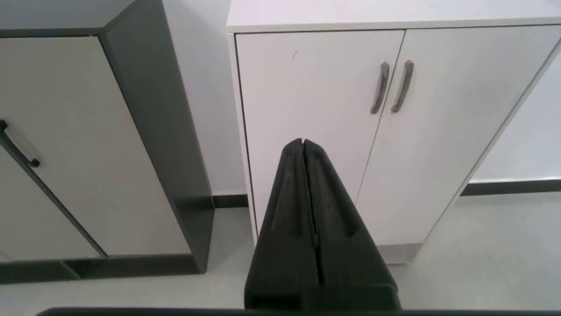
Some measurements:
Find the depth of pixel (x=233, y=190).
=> 42.6 in
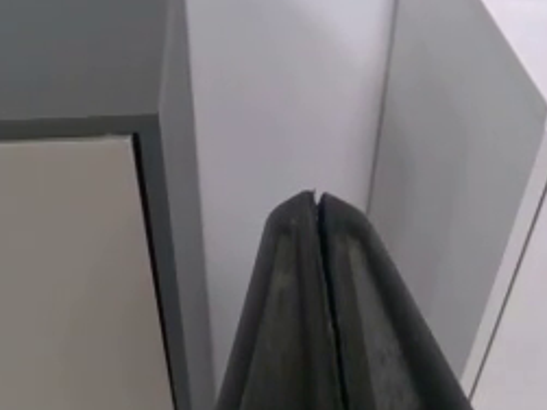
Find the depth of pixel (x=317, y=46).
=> 23.6 in
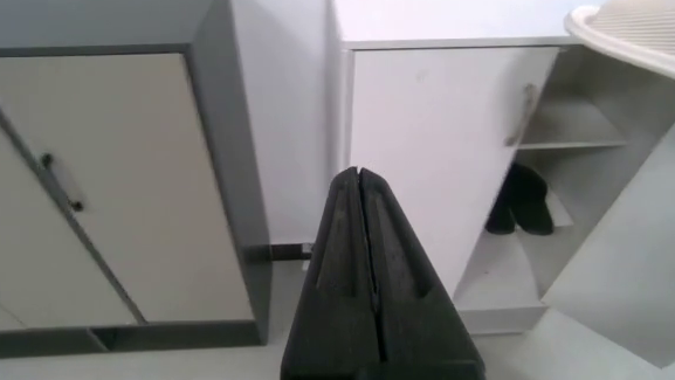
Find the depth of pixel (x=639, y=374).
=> 37.4 in
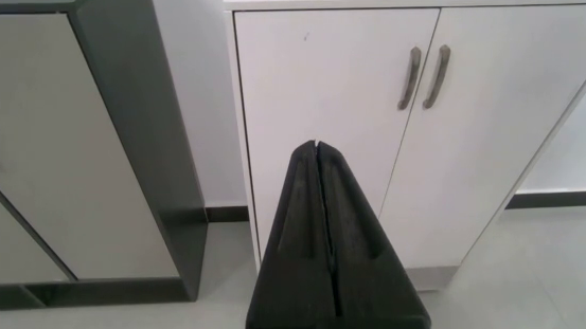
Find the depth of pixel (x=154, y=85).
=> 25.3 in
